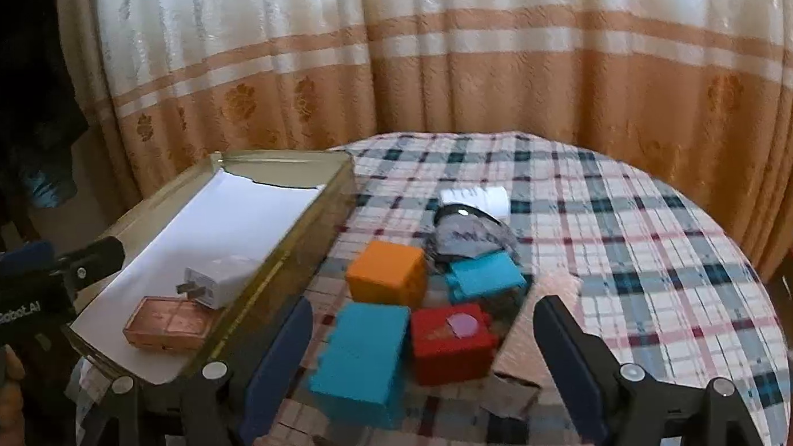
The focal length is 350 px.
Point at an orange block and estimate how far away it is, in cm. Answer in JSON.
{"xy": [386, 281], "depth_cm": 20.2}
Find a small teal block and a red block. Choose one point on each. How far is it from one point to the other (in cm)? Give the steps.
Small teal block: at (483, 278), depth ≈ 20.7 cm
Red block: at (452, 343), depth ≈ 16.7 cm
Offset across the image ≈ 3.4 cm
Depth offset = 20.7 - 16.7 = 4.0 cm
Distance = √(offset across the image² + depth offset²) = √(3.4² + 4.0²) = 5.2 cm
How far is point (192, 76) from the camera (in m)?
0.634
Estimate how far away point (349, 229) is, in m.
0.323
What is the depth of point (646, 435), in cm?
4.8
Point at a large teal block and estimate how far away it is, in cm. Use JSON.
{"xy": [361, 361], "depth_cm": 16.2}
